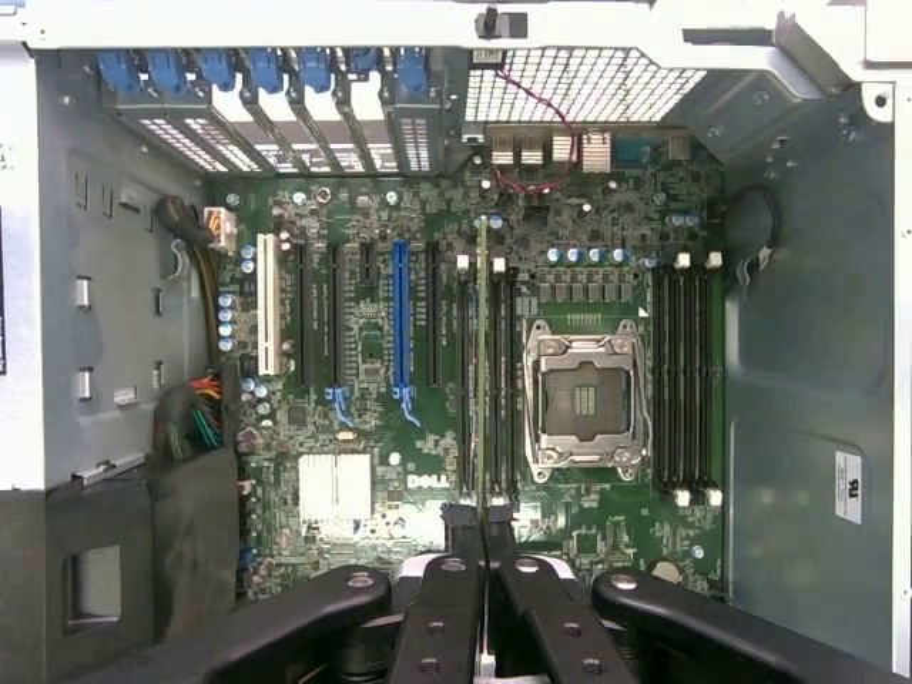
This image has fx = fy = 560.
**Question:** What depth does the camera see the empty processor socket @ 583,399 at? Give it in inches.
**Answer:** 14.0 inches

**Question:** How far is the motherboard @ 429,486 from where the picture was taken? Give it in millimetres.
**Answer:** 358 millimetres

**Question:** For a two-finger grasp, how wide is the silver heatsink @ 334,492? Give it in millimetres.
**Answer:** 44 millimetres

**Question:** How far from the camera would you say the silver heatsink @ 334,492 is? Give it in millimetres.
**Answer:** 348 millimetres

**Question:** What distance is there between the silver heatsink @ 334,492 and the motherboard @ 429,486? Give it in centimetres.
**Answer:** 6.0 centimetres

